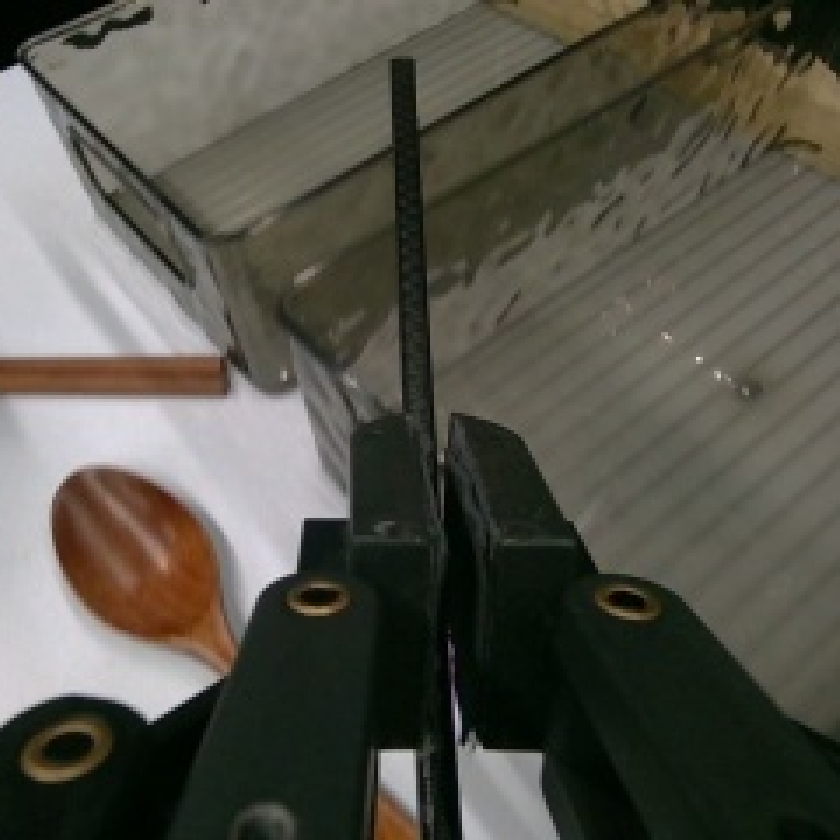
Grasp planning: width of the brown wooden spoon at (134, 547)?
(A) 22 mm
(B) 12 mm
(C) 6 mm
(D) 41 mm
(D) 41 mm
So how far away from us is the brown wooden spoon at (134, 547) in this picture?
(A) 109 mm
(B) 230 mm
(B) 230 mm
